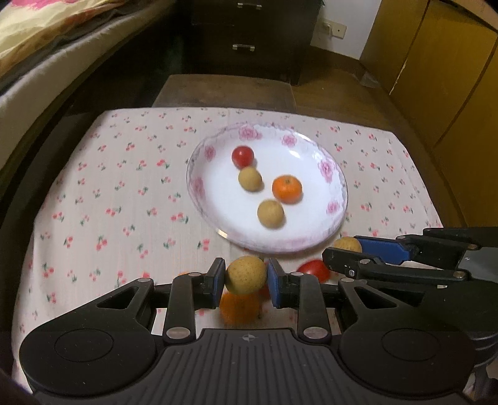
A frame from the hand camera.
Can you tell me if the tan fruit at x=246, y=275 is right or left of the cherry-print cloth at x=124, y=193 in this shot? Right.
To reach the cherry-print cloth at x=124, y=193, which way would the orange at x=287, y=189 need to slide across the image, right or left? Left.
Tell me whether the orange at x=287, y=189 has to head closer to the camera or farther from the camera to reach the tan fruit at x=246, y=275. Closer.
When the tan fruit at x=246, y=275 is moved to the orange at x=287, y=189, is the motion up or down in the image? Up.
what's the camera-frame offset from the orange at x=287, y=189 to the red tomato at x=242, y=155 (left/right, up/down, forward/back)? 5 cm to the left, 4 cm up, 2 cm forward.
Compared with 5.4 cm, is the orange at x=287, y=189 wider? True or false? False.
